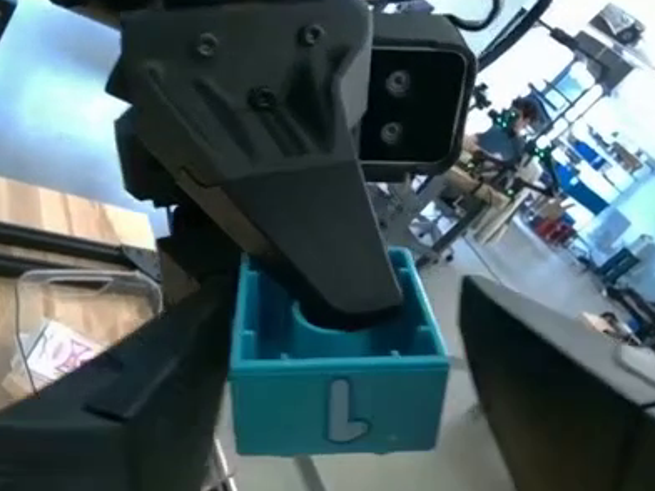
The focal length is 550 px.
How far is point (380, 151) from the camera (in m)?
0.19
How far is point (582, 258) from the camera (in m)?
4.79
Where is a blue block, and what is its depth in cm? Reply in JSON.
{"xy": [338, 391], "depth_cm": 8.1}
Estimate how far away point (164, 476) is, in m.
0.07
